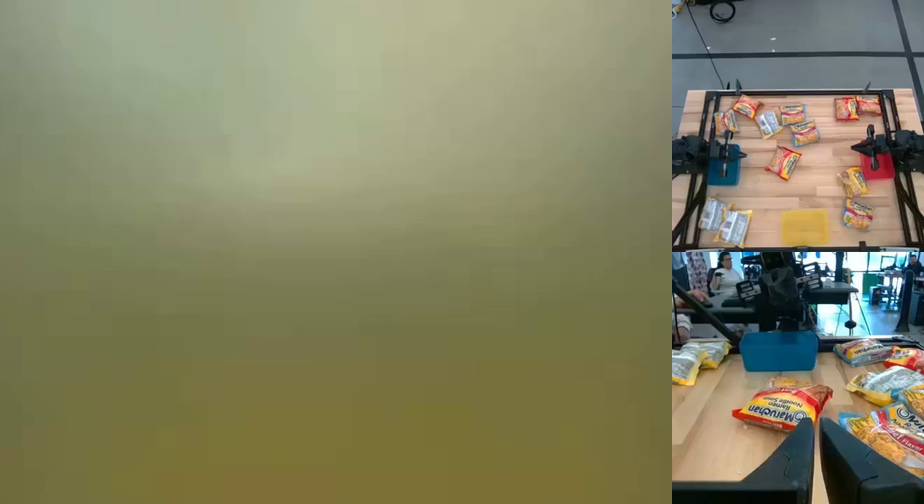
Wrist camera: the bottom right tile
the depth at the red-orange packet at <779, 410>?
about 0.375 metres
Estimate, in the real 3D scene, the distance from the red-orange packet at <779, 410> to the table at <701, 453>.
about 0.122 metres
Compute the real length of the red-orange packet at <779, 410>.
about 0.138 metres
